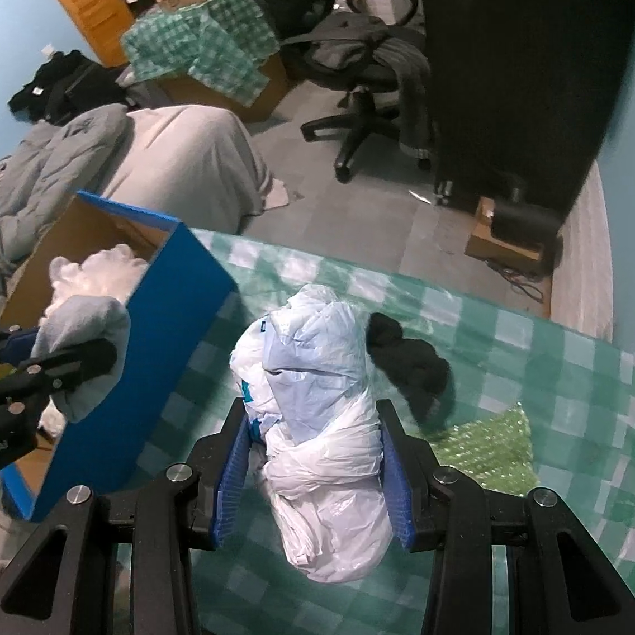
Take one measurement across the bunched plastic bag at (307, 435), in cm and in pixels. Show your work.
Real size ≈ 3.5 cm
Opposite edges: (262, 441), (379, 426)
Size in the image = sqrt((379 - 262)^2 + (441 - 426)^2) = 118 px
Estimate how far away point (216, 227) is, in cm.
118.8
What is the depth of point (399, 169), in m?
1.257
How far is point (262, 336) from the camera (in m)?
0.123
